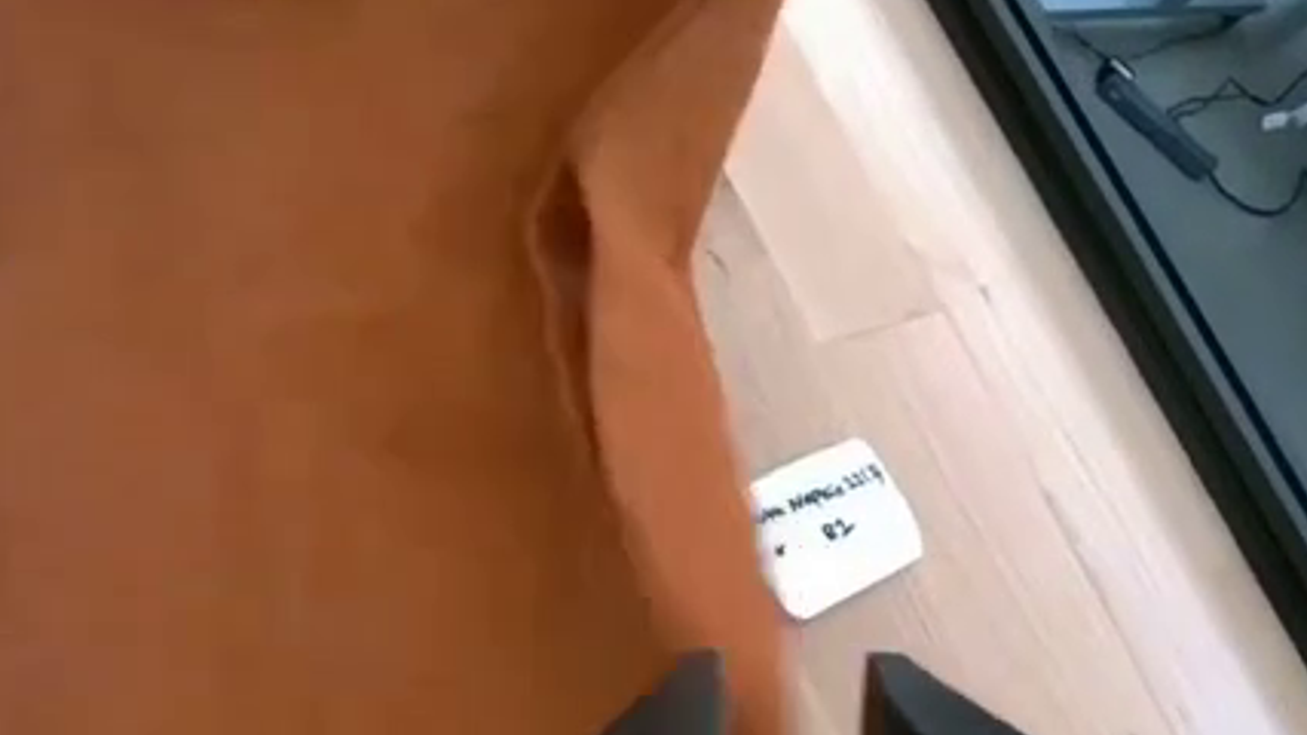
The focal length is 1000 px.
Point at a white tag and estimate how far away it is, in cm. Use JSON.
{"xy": [834, 512], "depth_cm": 24.7}
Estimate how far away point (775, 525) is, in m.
0.24
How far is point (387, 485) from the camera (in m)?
0.20
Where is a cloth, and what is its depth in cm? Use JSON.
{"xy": [234, 512], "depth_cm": 18.9}
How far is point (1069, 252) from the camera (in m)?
0.32
